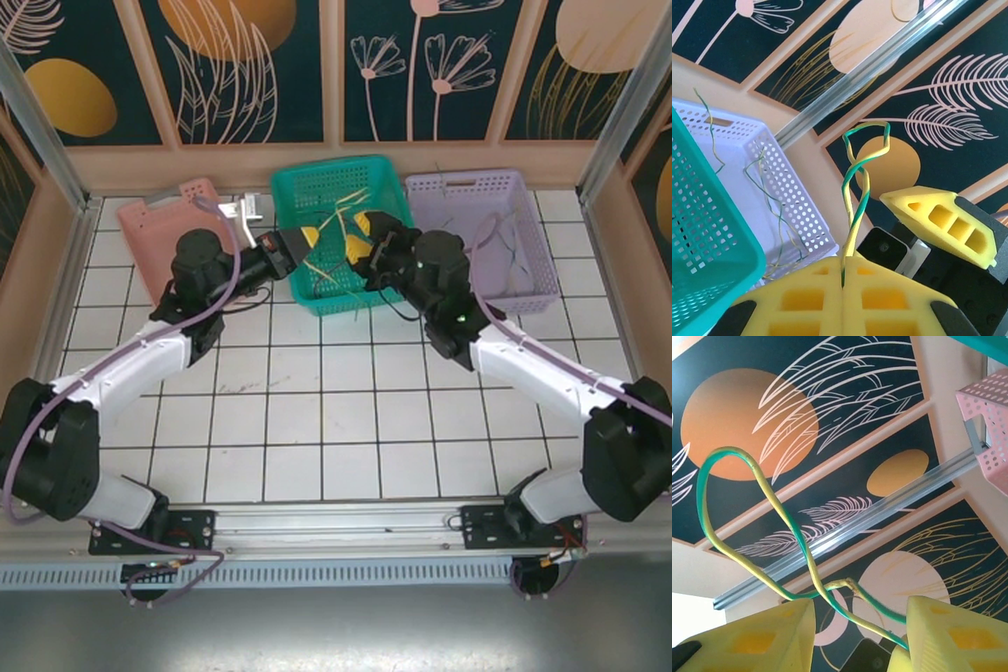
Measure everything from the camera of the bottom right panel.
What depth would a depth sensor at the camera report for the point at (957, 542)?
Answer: It's 712 millimeters away.
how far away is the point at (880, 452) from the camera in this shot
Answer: Close to 651 millimeters.
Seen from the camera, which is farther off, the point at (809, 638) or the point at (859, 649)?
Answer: That's the point at (859, 649).
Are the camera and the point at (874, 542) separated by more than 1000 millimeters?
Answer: No.
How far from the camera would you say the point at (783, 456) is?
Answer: I'd estimate 561 millimeters.
